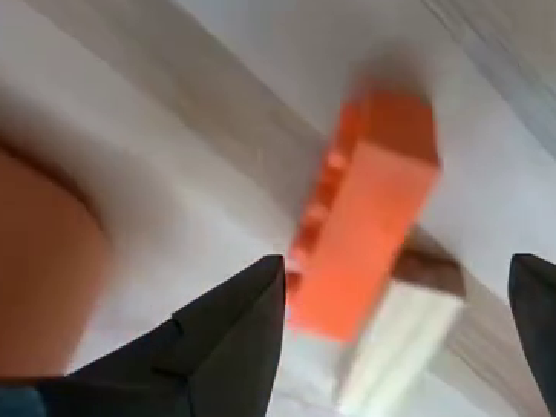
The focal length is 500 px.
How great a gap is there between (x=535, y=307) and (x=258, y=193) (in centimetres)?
8.9

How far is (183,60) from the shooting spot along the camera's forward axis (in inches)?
5.23

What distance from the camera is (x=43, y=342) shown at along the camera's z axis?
0.138 m

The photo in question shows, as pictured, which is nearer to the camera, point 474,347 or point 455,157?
point 455,157

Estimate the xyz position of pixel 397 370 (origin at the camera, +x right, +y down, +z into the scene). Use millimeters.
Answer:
(42, 57, 172)

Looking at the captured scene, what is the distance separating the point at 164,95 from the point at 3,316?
66 mm

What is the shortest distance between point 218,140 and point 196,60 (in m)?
0.024

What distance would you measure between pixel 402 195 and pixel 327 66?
4.1 centimetres

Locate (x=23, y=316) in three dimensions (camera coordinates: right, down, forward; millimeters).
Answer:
(-61, 26, 132)

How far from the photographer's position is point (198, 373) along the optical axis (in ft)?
0.211

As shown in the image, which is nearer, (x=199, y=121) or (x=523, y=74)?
(x=523, y=74)

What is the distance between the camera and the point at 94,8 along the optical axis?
0.423 feet

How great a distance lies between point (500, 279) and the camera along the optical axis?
0.158 metres

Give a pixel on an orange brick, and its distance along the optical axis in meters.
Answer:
(362, 219), 0.114 meters

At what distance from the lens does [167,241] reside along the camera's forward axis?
17.3cm

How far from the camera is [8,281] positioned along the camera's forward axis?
0.132 meters

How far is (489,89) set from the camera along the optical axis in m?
0.121

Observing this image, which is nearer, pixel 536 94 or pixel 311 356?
pixel 536 94
